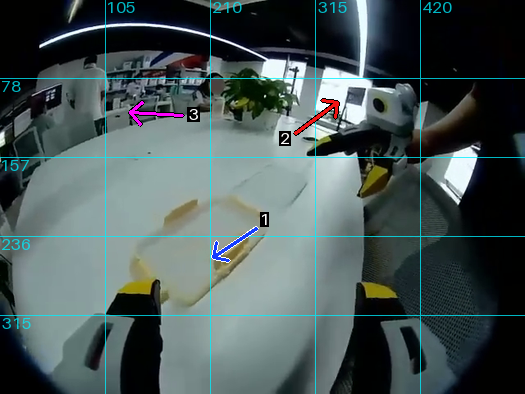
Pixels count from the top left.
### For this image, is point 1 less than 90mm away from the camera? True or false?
false

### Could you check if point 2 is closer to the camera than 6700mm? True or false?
true

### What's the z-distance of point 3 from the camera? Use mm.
2010mm

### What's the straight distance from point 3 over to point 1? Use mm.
3198mm

